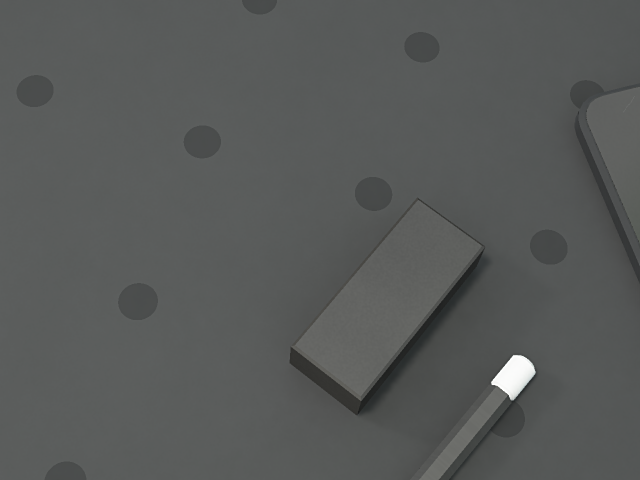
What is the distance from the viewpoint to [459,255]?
1.094ft

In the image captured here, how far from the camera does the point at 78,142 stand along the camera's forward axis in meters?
0.361

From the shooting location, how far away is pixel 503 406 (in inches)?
12.93

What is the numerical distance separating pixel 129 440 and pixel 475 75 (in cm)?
15.6

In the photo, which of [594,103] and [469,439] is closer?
[469,439]

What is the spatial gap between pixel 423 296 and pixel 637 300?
0.223ft

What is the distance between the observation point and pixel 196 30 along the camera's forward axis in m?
0.378

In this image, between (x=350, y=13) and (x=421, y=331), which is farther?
(x=350, y=13)

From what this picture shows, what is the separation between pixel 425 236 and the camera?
13.20 inches

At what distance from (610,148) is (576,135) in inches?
0.51

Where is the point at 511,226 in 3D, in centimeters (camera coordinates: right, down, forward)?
(5.7, -0.4, 35.6)

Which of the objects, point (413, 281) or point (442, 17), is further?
point (442, 17)

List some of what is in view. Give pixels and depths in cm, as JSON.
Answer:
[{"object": "block", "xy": [385, 305], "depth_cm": 32.7}]

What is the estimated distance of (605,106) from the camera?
0.365 metres

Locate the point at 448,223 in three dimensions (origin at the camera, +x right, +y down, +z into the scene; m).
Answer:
(0.037, -0.005, 0.337)

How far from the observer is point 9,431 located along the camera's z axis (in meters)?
0.325

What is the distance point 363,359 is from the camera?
12.61 inches

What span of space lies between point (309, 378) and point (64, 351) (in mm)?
70
